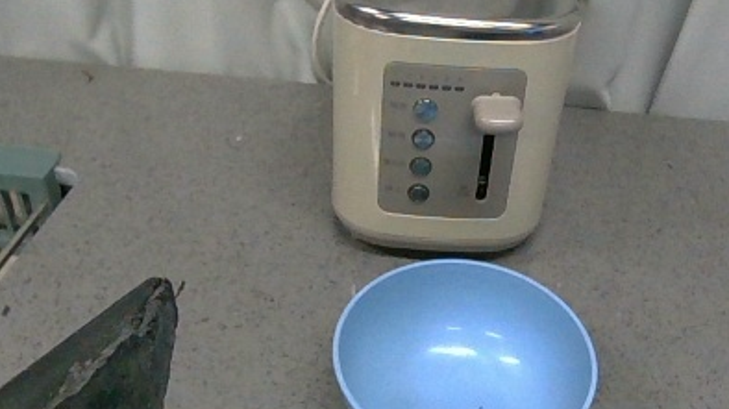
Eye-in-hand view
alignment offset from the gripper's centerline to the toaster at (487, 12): 3.7 centimeters to the right and 6.7 centimeters down
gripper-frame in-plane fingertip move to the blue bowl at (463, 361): 2.4 centimeters to the right and 25.0 centimeters down
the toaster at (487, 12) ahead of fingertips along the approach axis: 33.3 centimeters
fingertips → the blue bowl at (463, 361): 34.9 centimeters
